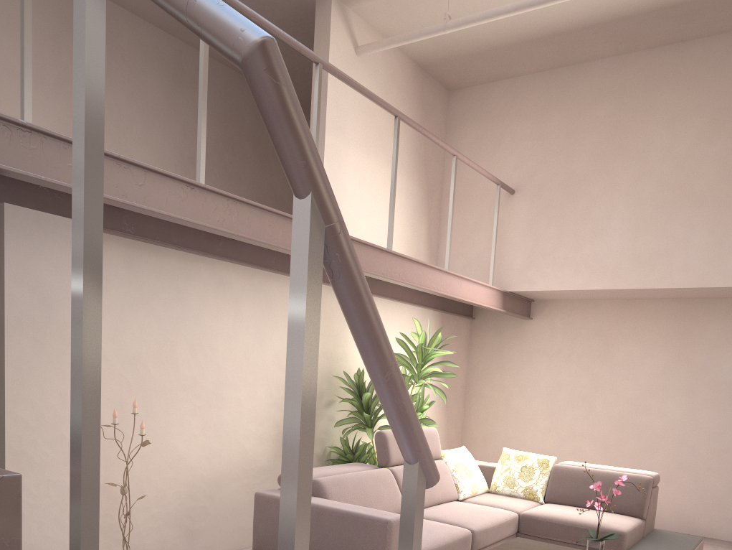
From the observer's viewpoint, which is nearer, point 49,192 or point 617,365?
point 49,192

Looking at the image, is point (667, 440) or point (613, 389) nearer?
point (667, 440)

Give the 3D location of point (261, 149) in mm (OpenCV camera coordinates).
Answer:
(-1106, -1269, 7537)

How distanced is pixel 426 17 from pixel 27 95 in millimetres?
3900

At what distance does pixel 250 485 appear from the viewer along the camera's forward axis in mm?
4605

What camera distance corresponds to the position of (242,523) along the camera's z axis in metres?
4.51

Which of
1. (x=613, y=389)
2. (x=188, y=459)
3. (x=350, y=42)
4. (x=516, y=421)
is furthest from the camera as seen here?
(x=516, y=421)

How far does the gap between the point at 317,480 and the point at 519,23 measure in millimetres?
4204

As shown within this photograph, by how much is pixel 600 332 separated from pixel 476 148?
223 centimetres

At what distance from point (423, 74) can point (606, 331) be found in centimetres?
306

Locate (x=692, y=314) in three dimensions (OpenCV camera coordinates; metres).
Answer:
(3.08, 0.35, 6.17)

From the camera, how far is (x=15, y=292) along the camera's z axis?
325 centimetres

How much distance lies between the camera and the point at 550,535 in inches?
173

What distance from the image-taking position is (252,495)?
4617 mm

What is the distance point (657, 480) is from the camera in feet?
16.0

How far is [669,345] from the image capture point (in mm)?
6220

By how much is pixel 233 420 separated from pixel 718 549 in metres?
4.29

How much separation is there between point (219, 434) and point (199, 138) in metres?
1.93

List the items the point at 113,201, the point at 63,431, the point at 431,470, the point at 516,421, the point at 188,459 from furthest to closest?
the point at 516,421, the point at 188,459, the point at 63,431, the point at 113,201, the point at 431,470

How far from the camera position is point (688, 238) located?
18.7ft

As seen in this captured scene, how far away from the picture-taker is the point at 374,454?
206 inches

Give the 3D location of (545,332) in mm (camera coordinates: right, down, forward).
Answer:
(1914, 591, 6976)

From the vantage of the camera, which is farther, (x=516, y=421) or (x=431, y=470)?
(x=516, y=421)
